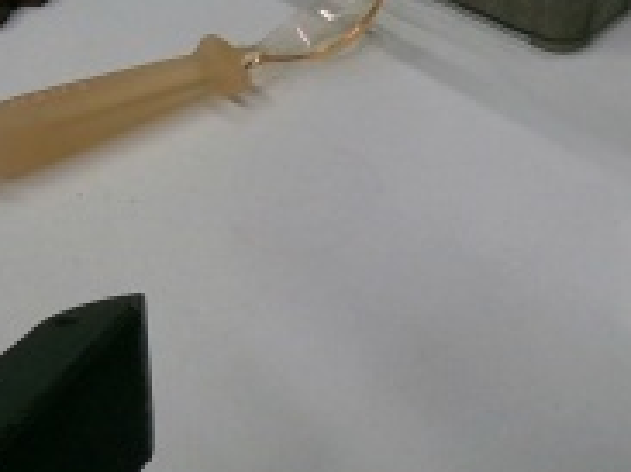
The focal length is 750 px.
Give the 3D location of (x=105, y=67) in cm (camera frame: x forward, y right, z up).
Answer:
(24.5, -6.5, 5.3)

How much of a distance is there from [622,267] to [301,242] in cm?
7.4

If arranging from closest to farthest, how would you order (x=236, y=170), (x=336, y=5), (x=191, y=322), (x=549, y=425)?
1. (x=549, y=425)
2. (x=191, y=322)
3. (x=236, y=170)
4. (x=336, y=5)

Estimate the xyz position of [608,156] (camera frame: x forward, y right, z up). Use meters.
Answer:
(0.188, 0.075, 0.020)

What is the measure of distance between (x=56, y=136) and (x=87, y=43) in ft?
0.196

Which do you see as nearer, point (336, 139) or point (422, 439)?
point (422, 439)

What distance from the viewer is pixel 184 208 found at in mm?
195

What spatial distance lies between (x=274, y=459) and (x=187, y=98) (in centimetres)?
11.9

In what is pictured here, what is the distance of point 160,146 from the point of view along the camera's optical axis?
21.4cm

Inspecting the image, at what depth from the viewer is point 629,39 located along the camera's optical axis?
22.1 cm

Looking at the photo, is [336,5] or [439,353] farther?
[336,5]

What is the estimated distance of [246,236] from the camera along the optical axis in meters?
0.185

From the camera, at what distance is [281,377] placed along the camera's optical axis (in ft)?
0.510

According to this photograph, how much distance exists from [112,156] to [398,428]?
116 mm

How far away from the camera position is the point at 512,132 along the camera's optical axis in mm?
199

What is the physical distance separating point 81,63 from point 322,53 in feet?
0.254

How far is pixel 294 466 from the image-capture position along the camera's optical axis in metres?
0.141

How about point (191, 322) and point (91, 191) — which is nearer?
point (191, 322)

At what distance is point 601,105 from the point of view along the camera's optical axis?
0.662 ft

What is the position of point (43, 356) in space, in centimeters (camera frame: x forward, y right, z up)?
(7.5, -2.6, -1.2)

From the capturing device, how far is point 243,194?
0.195 metres

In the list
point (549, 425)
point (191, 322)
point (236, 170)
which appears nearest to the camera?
point (549, 425)

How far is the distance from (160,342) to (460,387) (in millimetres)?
66
